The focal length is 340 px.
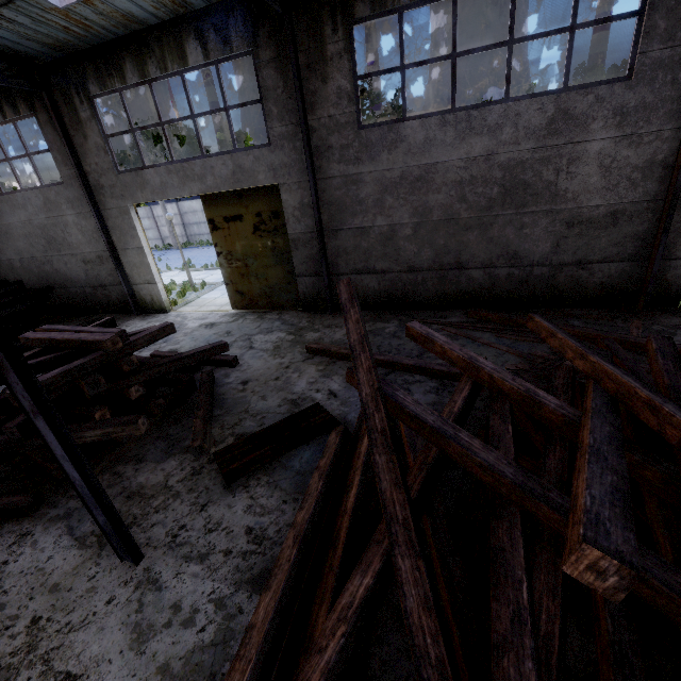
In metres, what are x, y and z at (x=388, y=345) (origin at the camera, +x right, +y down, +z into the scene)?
(1.18, 0.12, 8.33)

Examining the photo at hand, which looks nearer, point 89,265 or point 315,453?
point 315,453

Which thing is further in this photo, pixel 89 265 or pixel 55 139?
pixel 89 265

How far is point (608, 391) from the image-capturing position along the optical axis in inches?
152

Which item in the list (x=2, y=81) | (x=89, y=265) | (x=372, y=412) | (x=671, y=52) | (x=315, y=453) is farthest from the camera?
(x=89, y=265)

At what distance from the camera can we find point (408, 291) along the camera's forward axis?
9.90 meters

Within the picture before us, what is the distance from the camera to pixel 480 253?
8.90 meters

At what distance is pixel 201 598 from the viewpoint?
11.9 feet

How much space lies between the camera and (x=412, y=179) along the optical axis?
857 cm

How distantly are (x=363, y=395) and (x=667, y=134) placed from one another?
8496 mm

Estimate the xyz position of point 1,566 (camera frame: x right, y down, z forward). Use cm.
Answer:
(-426, 284, 428)

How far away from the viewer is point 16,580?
409 cm

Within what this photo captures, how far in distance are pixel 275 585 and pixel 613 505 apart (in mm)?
2679

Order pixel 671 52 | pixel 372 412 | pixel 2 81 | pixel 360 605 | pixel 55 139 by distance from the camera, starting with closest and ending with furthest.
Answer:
pixel 360 605, pixel 372 412, pixel 671 52, pixel 2 81, pixel 55 139

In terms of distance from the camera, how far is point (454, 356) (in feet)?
16.5

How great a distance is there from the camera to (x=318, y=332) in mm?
9562

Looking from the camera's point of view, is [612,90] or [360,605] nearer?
[360,605]

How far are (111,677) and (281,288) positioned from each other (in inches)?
375

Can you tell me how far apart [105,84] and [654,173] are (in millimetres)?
14107

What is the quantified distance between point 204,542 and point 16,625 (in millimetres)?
1945

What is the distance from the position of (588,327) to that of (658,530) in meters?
5.98

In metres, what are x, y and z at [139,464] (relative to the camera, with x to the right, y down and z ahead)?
(-3.32, 2.05, 5.64)

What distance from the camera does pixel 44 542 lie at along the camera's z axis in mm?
4520
